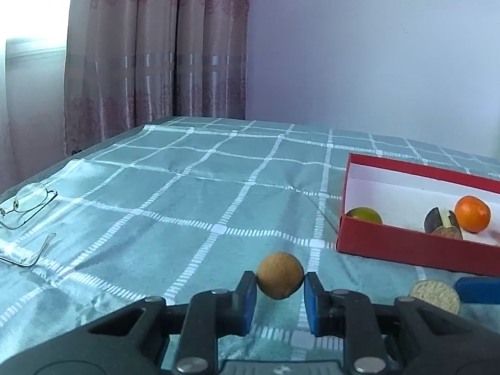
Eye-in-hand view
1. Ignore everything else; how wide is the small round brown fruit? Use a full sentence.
The small round brown fruit is roughly 1.0 in across.
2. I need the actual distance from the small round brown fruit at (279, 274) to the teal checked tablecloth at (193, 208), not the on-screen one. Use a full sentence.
The straight-line distance between the small round brown fruit and the teal checked tablecloth is 7.0 in.
